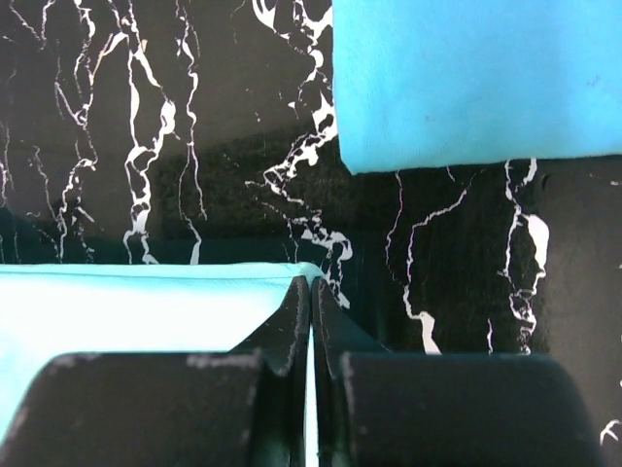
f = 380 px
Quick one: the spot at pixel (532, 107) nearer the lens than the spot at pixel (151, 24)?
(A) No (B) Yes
B
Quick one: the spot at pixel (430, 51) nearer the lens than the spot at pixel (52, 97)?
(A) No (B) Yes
B
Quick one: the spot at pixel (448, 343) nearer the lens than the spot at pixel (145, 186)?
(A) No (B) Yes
B
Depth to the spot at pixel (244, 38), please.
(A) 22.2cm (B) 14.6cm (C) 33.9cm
A
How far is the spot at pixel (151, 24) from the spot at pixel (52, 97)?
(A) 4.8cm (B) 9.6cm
B
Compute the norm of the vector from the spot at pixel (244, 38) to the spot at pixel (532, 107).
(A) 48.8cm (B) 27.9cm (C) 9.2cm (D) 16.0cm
D
